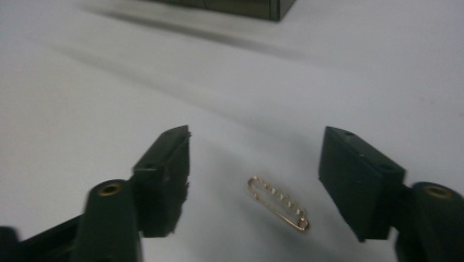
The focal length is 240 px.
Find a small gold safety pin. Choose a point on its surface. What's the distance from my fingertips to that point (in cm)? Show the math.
Where the fingertips would meet: pixel (250, 144), depth ≈ 11.2 cm
Small gold safety pin: pixel (278, 202), depth ≈ 12.8 cm
Ahead = object depth − fingertip depth = 12.8 − 11.2 = 1.6 cm
Right of the fingertips ≈ 1.6 cm
Down from the fingertips ≈ 3.2 cm
Straight-line distance = √(ahead² + right² + down²) = √(1.6² + 1.6² + 3.2²) = 3.9 cm
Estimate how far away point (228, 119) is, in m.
0.17
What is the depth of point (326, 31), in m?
0.20
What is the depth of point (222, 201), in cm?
13.3
